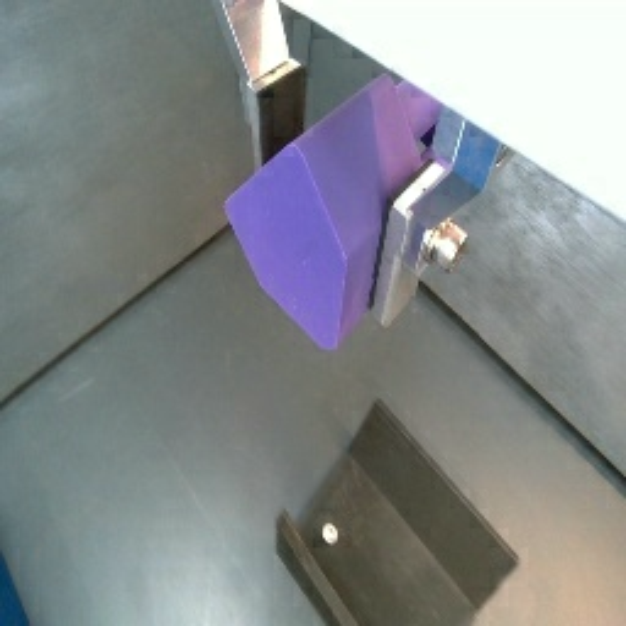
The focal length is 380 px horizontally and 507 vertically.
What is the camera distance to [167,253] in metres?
0.361

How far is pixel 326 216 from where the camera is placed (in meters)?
0.113

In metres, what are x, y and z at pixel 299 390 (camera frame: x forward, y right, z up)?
(0.328, -0.005, -0.048)

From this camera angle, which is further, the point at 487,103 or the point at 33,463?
the point at 33,463

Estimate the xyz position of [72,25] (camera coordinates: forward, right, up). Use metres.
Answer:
(0.304, -0.187, 0.174)

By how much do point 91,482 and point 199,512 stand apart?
3.26 inches

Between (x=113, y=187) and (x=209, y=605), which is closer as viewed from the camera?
(x=209, y=605)

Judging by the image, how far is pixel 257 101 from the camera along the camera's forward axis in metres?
0.145

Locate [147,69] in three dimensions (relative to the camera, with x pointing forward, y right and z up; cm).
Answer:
(33.7, -14.0, 16.4)

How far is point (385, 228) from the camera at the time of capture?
0.122 metres

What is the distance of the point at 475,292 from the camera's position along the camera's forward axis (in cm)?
35.3

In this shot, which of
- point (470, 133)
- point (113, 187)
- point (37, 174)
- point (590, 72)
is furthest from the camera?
point (113, 187)

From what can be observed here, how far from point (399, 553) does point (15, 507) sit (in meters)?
0.276

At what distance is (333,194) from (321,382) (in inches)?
9.03

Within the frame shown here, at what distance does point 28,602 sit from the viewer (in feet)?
0.818

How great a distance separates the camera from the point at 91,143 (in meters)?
0.318

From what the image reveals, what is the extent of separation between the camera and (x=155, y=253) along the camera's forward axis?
355mm

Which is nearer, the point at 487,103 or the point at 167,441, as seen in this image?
the point at 487,103

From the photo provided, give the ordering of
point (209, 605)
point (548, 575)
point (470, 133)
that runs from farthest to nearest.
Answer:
point (548, 575), point (209, 605), point (470, 133)

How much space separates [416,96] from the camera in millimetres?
144

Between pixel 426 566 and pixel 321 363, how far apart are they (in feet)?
0.470

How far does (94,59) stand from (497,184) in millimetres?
358

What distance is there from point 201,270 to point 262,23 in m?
0.258
